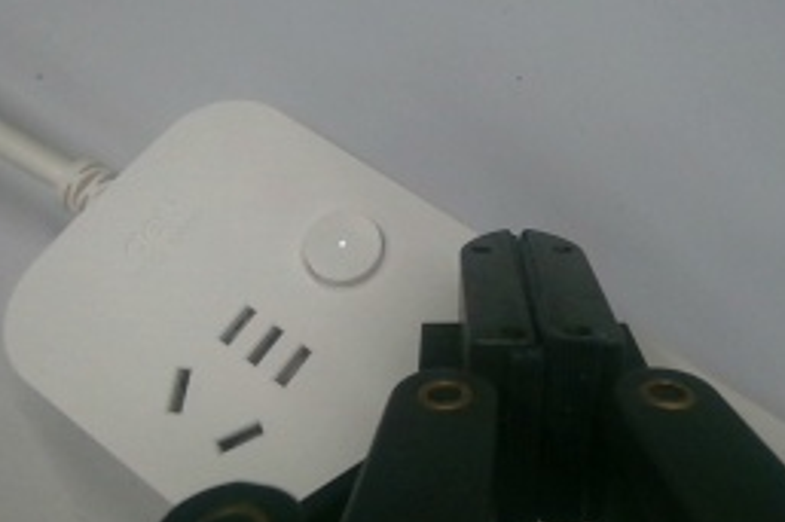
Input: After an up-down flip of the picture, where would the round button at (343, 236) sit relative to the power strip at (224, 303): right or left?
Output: Right
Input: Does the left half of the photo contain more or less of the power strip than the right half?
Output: More
